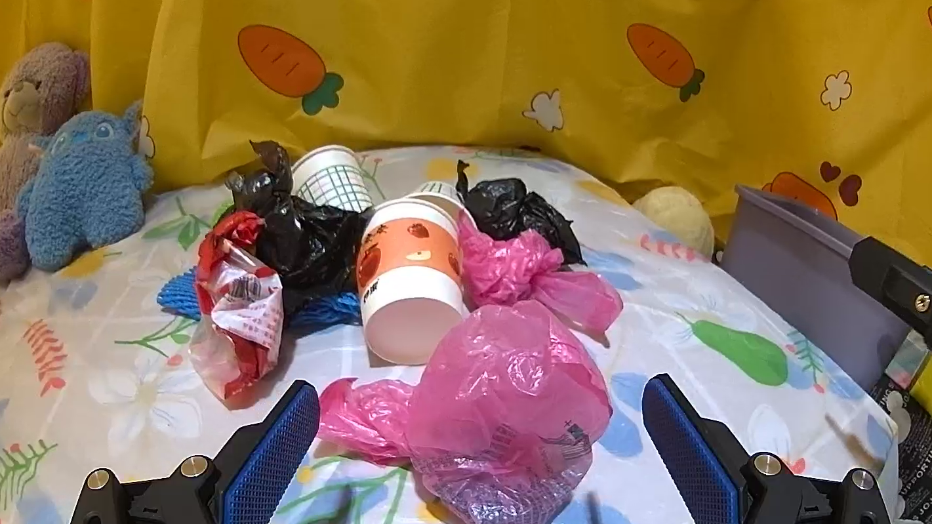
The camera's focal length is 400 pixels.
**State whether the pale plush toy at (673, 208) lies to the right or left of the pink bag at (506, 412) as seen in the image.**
right

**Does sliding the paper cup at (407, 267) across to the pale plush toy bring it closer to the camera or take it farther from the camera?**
farther

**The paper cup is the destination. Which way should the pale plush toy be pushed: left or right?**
left

